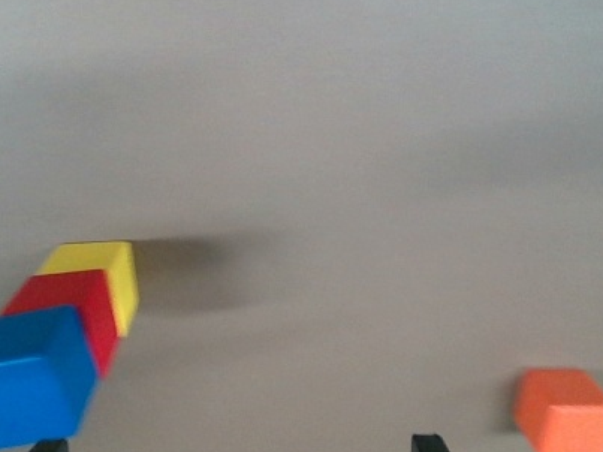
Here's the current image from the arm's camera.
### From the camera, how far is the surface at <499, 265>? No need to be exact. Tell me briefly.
About 0.43 meters.

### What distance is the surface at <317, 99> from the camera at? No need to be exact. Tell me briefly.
About 0.37 meters from the camera.

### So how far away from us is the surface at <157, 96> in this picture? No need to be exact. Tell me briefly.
The depth is 0.36 meters.

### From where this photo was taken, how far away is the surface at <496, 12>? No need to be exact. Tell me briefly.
Depth: 0.36 meters.

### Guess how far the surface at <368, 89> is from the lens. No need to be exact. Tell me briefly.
Maybe 0.37 meters.

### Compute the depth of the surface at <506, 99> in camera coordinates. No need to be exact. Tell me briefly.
Estimated at 0.38 meters.

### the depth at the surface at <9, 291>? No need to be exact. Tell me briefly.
That's 0.40 meters.

